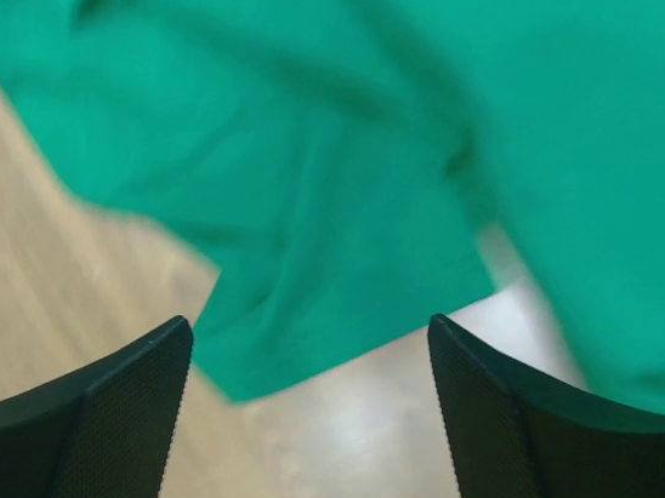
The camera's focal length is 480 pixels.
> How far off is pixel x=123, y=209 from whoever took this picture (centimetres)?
24.4 centimeters.
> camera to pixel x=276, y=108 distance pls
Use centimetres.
22.8 centimeters.
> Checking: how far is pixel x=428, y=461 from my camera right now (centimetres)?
24.0 centimeters.
